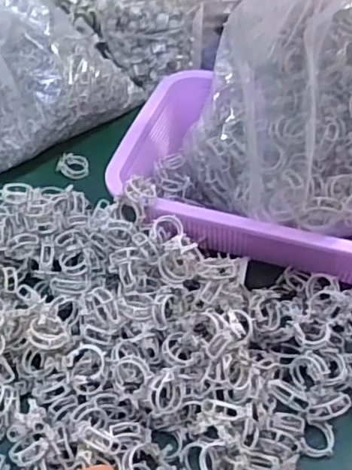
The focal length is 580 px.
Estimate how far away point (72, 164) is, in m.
0.585
